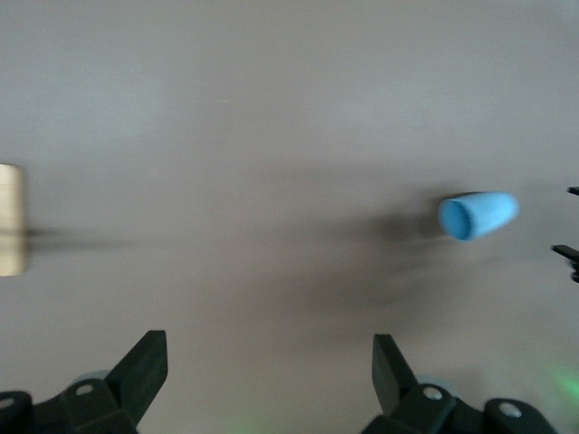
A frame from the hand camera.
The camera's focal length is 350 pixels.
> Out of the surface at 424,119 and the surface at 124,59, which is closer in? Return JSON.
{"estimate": "surface at 124,59"}
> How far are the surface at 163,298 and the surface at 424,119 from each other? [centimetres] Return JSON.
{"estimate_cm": 53.0}
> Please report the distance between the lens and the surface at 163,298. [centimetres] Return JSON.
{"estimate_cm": 56.6}
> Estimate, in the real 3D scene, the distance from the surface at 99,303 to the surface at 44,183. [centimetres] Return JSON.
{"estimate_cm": 19.5}
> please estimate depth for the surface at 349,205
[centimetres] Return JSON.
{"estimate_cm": 60.2}
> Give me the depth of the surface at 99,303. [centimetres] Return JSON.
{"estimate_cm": 54.5}
